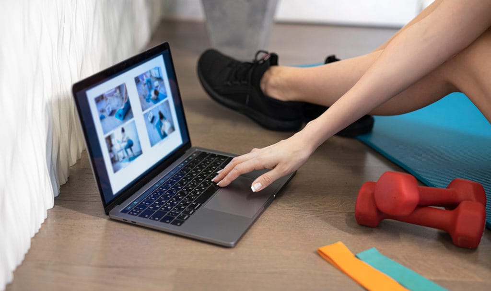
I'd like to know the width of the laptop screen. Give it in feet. Approx. 0.9 feet
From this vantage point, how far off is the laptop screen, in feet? Approx. 4.2 feet
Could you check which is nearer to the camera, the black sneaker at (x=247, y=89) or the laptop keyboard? The laptop keyboard
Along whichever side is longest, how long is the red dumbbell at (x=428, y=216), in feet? Approx. 0.7 feet
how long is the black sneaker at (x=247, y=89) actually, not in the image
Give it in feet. Approx. 0.9 feet
